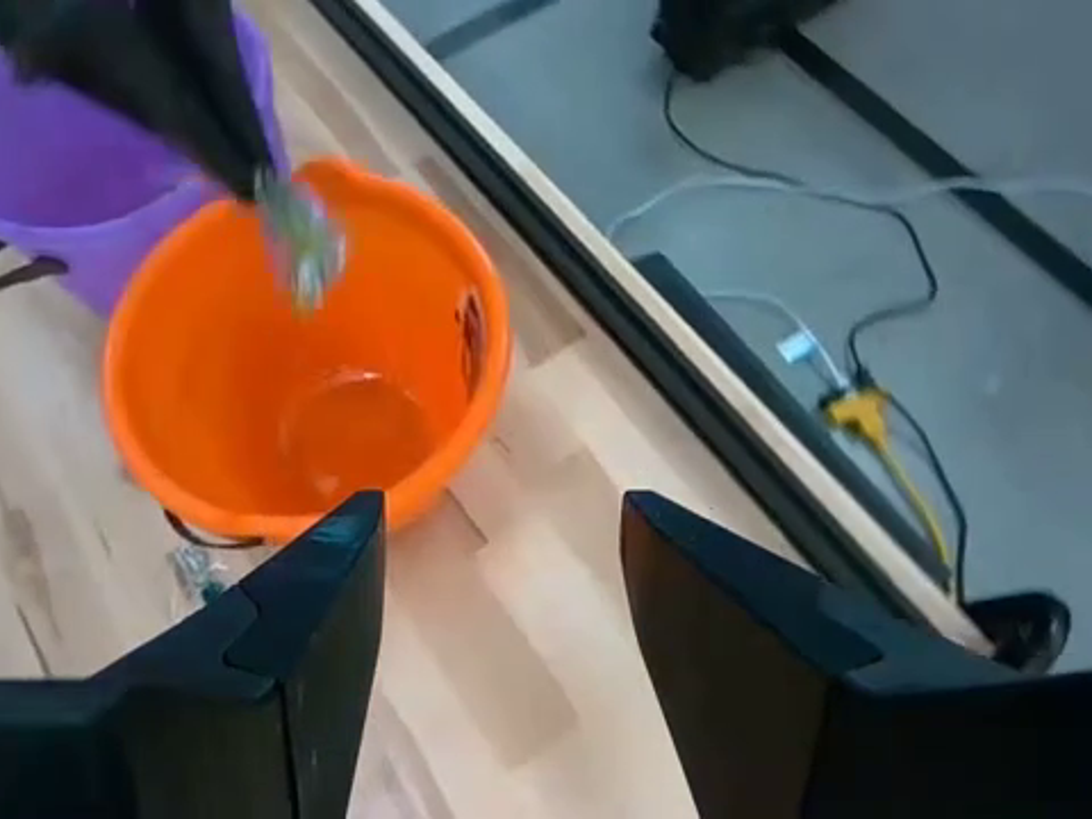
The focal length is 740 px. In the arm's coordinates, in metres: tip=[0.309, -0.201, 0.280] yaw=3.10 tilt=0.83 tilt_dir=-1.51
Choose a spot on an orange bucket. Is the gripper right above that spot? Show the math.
Orange bucket: pixel (308, 342)
Where the gripper would land: (532, 699)
Offset right in the picture ≈ -0.112 m
Offset up in the picture ≈ 0.175 m
Picture right, in the arm's axes = (cos(yaw), sin(yaw)) = (cos(3.10), sin(3.10)) = (-0.999, 0.042)
Picture up, in the arm's axes = (-sin(yaw), cos(yaw)) = (-0.042, -0.999)
Move = offset right × picture right + offset up × picture up = -0.112 × (-0.999, 0.042) + 0.175 × (-0.042, -0.999) = (0.105, -0.180) m
New position = tip + move = (0.309, -0.201) + (0.105, -0.180) = (0.414, -0.381) m
Length of the move = √(0.105² + (-0.180)²) = 0.208 m
Lined up (within 0.02 m)? 0.208 ≥ 0.02, so no
